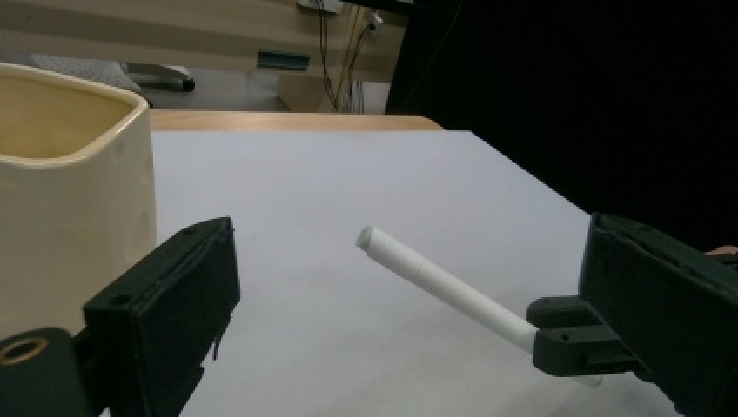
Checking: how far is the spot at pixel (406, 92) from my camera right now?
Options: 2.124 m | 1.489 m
1.489 m
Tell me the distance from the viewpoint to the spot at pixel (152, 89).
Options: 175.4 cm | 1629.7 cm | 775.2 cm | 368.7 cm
175.4 cm
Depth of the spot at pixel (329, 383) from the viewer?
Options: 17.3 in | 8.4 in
8.4 in
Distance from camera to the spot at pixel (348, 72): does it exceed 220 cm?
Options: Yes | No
No
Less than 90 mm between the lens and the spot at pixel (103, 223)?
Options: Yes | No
No
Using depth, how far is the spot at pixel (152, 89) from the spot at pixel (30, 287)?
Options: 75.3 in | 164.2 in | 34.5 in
75.3 in
